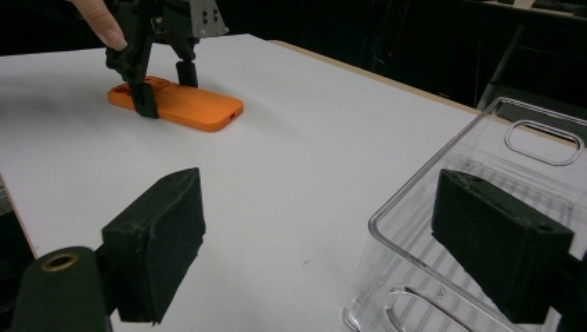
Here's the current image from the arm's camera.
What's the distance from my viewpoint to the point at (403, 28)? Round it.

Around 190 centimeters

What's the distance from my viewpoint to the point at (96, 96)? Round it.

Around 36 centimeters

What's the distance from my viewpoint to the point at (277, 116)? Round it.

Around 37 centimeters

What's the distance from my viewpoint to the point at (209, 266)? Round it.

Around 19 centimeters

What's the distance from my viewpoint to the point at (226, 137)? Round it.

Around 32 centimeters

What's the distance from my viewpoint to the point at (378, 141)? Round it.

Around 34 centimeters

